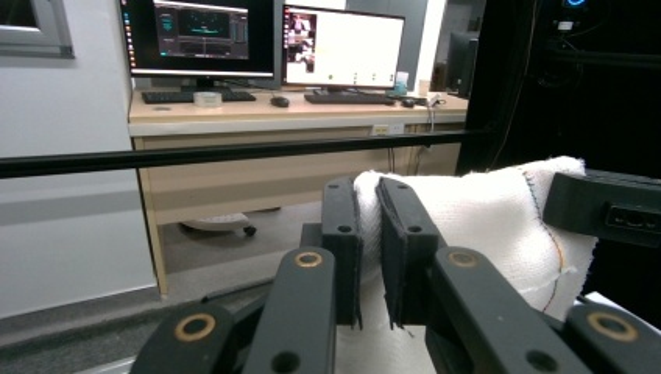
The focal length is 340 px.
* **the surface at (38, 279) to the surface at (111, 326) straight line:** 28.4 cm
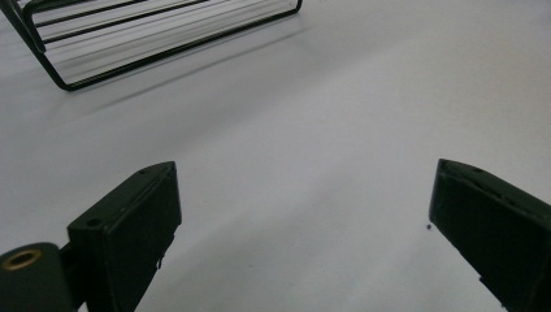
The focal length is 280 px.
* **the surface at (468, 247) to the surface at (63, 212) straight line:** 16.1 cm
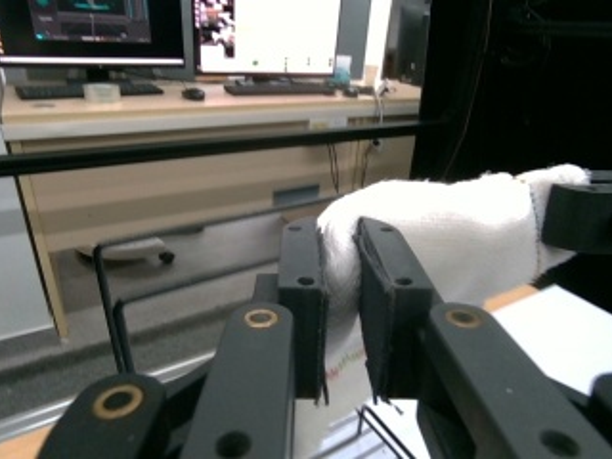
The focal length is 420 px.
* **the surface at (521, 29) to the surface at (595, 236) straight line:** 147.4 cm
